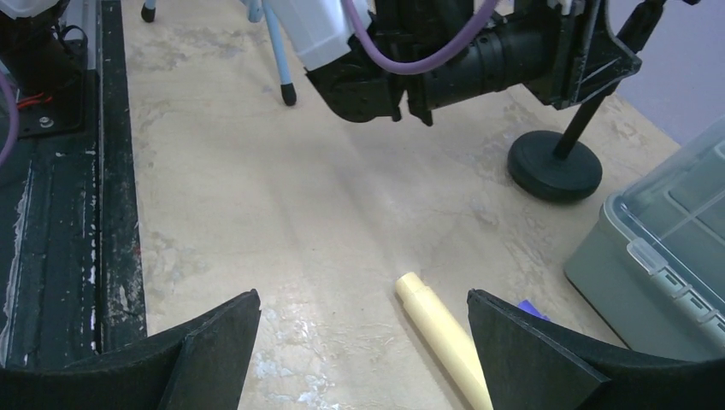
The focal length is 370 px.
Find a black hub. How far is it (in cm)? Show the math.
Position in the image: (557, 179)
Edges: (511, 148), (596, 187)
Span in the image = √((596 − 511)² + (187 − 148)²) = 94 px
Physical span ≈ 10.7 cm
Depth = focal length × physical span / span in the image = 370 × 10.7 / 94 = 42.1 cm
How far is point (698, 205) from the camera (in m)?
0.246
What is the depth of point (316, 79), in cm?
31.9
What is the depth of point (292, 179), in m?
0.435
